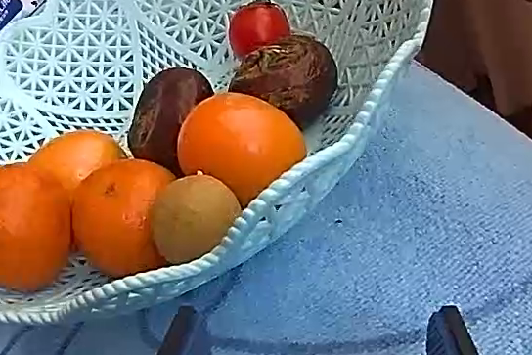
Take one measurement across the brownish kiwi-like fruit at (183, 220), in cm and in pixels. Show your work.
True span ~ 2.7 cm
Edges: (152, 238), (234, 193)
Span in the image = sqrt((234 - 152)**2 + (238 - 193)**2) = 94 px
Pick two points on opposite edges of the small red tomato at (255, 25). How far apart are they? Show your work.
True span ~ 2.5 cm
Edges: (228, 38), (284, 12)
Span in the image = sqrt((284 - 228)**2 + (38 - 12)**2) = 62 px
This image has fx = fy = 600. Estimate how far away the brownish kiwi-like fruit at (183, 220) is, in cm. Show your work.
Depth = focal length * true span / span in the image = 600 * 2.7 / 94 = 17.2 cm
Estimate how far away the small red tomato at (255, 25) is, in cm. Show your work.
Depth = focal length * true span / span in the image = 600 * 2.5 / 62 = 24.2 cm
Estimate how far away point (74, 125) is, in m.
0.263
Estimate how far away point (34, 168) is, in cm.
18.9
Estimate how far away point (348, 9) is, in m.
0.229
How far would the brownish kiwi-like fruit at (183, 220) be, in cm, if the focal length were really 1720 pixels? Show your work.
Depth = focal length * true span / span in the image = 1720 * 2.7 / 94 = 49.4 cm
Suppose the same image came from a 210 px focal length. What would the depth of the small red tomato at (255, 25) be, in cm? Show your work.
Depth = focal length * true span / span in the image = 210 * 2.5 / 62 = 8.5 cm
